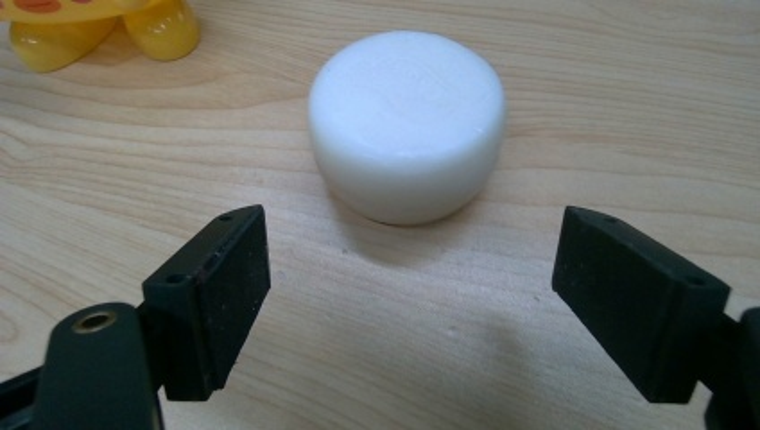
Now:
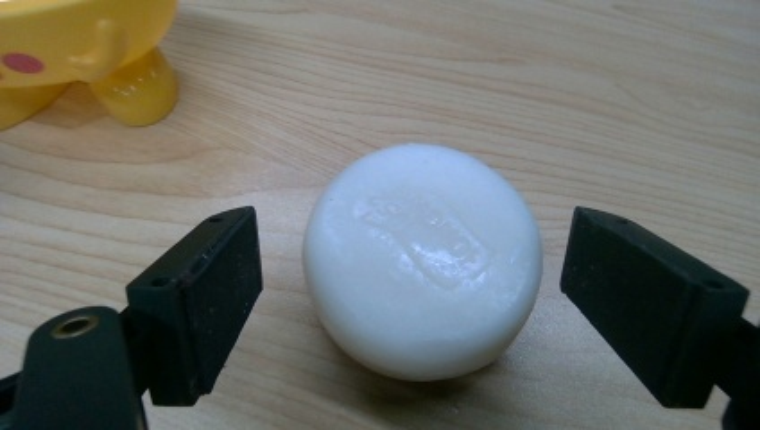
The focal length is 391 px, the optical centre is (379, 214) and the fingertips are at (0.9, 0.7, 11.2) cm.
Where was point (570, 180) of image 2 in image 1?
[545, 79]
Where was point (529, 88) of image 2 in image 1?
[508, 12]
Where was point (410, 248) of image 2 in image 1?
[396, 97]
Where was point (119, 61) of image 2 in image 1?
out of view
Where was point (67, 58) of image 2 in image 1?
out of view
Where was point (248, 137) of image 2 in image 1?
[262, 63]
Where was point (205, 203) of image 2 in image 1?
[227, 112]
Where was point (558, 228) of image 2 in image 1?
[534, 116]
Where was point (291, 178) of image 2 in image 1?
[298, 90]
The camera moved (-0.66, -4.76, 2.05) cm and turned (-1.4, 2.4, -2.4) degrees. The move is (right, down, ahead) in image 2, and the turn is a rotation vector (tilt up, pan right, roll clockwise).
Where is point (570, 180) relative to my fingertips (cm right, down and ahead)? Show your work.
Same point in image 1: (545, 79)
Lens distortion: small
Corrected for the turn = (545, 79) rotated by (1.4, -2.4, 2.4) degrees = (533, 77)
Disparity in y = 77 - 180 = -103 px
Pixels from centre = 77 - 214 = -137 px
Depth = (focal length × move down - pixels from centre × move ahead) / disparity = (391 × (-4.76) - (-137) × 2.05) / (-103) = (-1861.16 - (-280.85)) / (-103) = -1580.31 / (-103) = 15.3 cm
Right of the camera = (x - centre x) × depth / focal length = (570 - 379) × 15.3 / 391 = 7.5 cm
Down from the camera = (y - centre y) × depth / focal length = (180 - 214) × 15.3 / 391 = -1.3 cm
From the fingertips = (right, down, depth) - fingertips = (7.5, -1.3, 15.3) - (0.9, 0.7, 11.2) = (6.6, -2.0, 4.1) cm
Would closing now pinch that exact spot? no
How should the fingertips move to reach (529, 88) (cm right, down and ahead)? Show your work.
Same point in image 1: (508, 12)
Lens distortion: small
Corrected for the turn = (508, 12) rotated by (1.4, -2.4, 2.4) degrees = (500, 8)
Disparity in y = 8 - 88 = -80 px
Pixels from centre = 8 - 214 = -206 px
Depth = (focal length × move down - pixels from centre × move ahead) / disparity = (391 × (-4.76) - (-206) × 2.05) / (-80) = (-1861.16 - (-422.3)) / (-80) = -1438.86 / (-80) = 18.0 cm
Right of the camera = (x - centre x) × depth / focal length = (529 - 379) × 18.0 / 391 = 6.9 cm
Down from the camera = (y - centre y) × depth / focal length = (88 - 214) × 18.0 / 391 = -5.8 cm
From the fingertips = (right, down, depth) - fingertips = (6.9, -5.8, 18.0) - (0.9, 0.7, 11.2) = (6.0, -6.5, 6.8) cm
Would closing now pinch that exact spot? no
